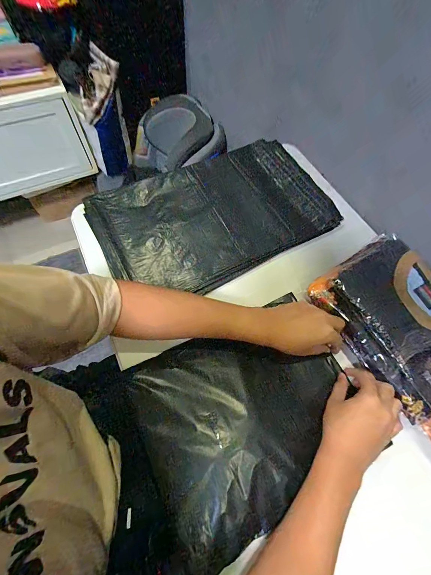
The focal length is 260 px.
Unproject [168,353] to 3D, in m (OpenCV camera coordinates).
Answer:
(-0.077, 0.109, 0.432)

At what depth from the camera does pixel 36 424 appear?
274 millimetres

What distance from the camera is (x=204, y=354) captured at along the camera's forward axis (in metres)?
0.428

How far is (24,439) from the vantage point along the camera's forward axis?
25.3 cm

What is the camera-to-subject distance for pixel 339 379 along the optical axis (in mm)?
428

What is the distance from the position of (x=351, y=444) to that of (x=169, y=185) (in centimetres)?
58.4

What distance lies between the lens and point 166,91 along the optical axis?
1100 mm

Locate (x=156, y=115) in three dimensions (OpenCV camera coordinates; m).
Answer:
(-0.256, -0.743, 1.132)

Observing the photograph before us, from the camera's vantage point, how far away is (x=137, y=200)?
1.857 ft

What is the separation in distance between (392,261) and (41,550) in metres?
0.581

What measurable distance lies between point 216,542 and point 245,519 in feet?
0.141

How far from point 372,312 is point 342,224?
9.62 inches

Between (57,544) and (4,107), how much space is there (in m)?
1.281

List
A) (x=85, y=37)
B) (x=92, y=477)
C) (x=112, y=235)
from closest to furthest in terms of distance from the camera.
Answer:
(x=92, y=477) < (x=112, y=235) < (x=85, y=37)

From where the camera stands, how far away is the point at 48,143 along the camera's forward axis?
3.511ft

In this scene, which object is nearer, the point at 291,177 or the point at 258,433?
the point at 258,433

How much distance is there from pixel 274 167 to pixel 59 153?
0.980 metres

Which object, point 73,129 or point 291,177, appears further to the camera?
point 73,129

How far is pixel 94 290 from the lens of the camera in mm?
339

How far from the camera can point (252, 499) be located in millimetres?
337

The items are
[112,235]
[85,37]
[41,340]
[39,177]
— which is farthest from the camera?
[39,177]

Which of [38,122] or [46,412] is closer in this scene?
[46,412]

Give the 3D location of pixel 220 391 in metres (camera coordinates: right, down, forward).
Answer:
(0.007, 0.161, 0.404)
